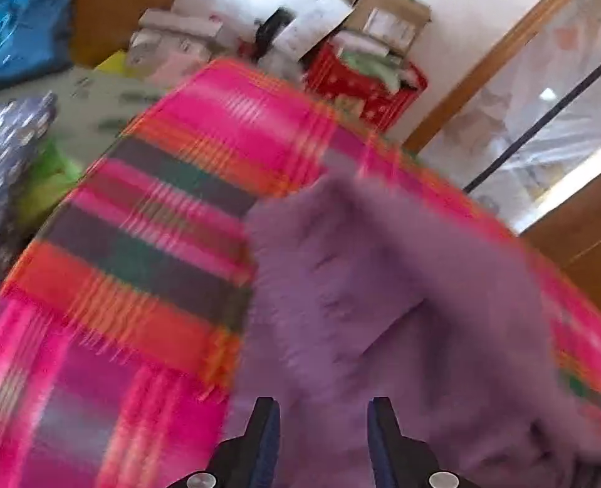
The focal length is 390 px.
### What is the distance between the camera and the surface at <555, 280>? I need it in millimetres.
467 millimetres

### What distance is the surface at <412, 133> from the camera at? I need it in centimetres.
128.9 centimetres

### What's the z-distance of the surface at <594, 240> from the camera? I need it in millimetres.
1231 millimetres

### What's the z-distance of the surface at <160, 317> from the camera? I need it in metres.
0.192 metres

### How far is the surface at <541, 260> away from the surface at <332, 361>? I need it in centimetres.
42.8 centimetres

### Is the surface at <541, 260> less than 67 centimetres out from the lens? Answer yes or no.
yes

